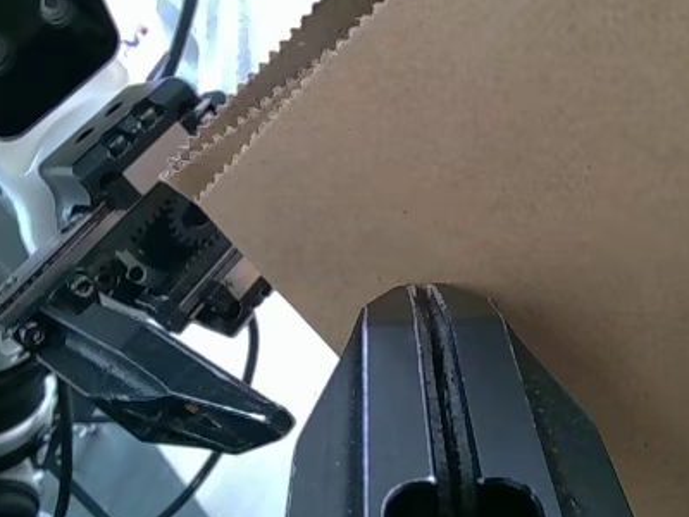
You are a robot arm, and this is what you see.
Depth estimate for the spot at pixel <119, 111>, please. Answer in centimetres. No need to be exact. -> 16 centimetres.
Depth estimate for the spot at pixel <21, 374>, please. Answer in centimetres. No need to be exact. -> 27 centimetres.
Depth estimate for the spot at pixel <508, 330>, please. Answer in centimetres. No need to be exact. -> 9 centimetres.
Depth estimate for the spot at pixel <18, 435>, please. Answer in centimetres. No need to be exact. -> 29 centimetres.
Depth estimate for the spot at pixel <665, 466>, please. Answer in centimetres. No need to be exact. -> 10 centimetres.
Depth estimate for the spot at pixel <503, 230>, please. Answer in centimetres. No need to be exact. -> 10 centimetres.
